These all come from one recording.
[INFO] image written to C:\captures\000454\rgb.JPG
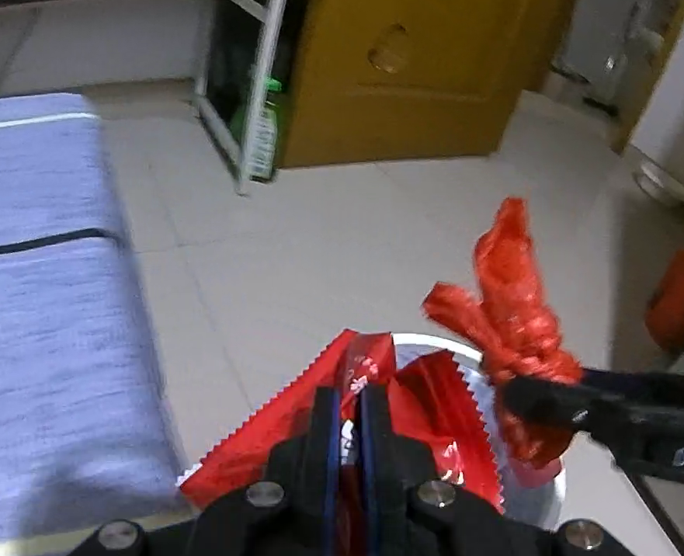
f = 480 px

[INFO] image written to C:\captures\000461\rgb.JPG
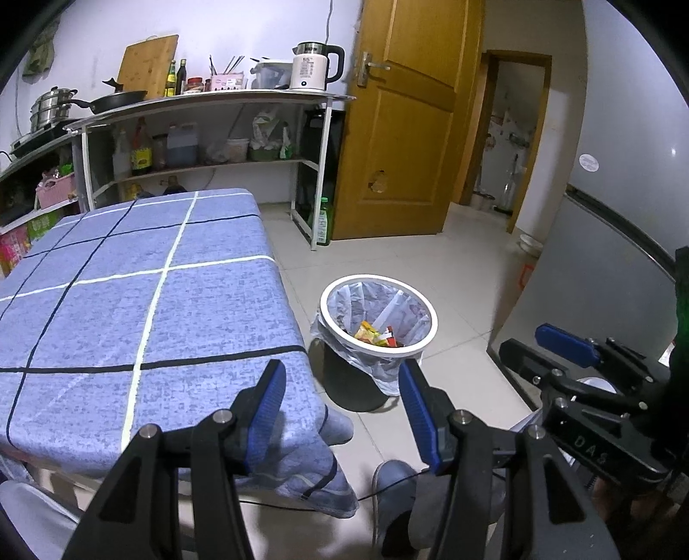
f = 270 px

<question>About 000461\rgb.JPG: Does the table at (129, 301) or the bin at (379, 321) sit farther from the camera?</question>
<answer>the bin</answer>
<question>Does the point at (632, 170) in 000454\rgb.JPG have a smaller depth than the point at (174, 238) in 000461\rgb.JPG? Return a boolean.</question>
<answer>false</answer>
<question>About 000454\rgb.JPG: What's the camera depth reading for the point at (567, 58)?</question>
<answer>257.1 centimeters</answer>
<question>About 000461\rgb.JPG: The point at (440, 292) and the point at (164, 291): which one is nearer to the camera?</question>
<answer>the point at (164, 291)</answer>
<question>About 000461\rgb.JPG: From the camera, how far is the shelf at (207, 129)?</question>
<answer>102.4 centimeters</answer>
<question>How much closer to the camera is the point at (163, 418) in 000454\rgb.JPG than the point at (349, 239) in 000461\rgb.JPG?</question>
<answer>121.2 centimeters</answer>
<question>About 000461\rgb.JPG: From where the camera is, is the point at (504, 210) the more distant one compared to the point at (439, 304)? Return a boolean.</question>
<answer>true</answer>
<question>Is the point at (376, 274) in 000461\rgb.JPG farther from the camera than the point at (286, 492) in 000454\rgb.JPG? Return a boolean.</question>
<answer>true</answer>
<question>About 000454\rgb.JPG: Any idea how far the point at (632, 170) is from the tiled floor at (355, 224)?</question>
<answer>175.1 centimeters</answer>
